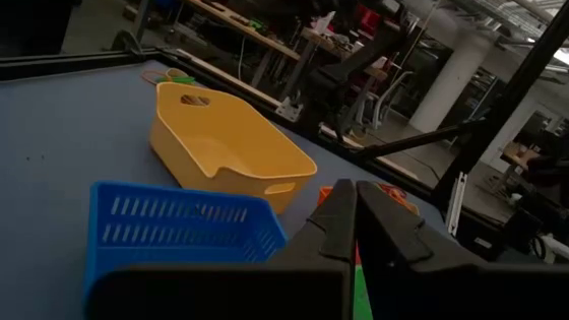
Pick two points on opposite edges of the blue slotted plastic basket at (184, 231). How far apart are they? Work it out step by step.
Real size ≈ 16.0 cm
Opposite edges: (87, 240), (268, 203)
Size in the image = √((268 - 87)² + (240 - 203)²) = 185 px
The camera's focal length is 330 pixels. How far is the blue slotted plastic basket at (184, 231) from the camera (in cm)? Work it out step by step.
Depth = focal length × real size / size in the image = 330 × 16.0 / 185 = 28.5 cm
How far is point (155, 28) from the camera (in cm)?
356.8
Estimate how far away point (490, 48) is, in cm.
439.5
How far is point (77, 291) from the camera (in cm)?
23.2
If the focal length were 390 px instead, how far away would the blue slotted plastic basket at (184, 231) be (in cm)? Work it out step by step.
Depth = focal length × real size / size in the image = 390 × 16.0 / 185 = 33.7 cm
